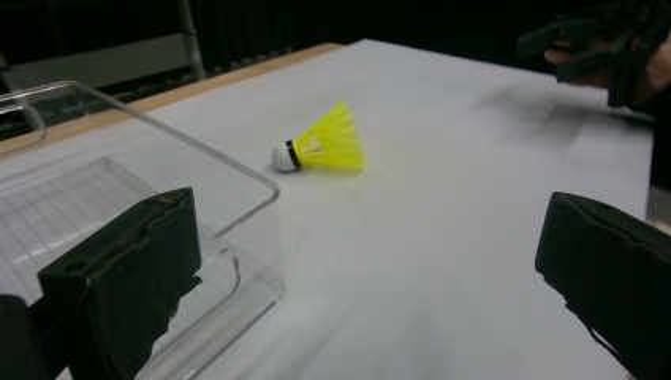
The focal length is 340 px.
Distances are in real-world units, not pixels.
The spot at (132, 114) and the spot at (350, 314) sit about 20.7 centimeters from each other.
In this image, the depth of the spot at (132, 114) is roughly 24.7 centimeters.
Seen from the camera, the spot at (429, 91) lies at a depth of 50.2 centimeters.
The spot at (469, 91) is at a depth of 50.6 centimeters.
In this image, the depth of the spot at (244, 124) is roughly 40.0 centimeters.
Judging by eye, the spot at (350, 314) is 20.6 centimeters from the camera.
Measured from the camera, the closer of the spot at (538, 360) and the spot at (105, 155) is the spot at (538, 360).
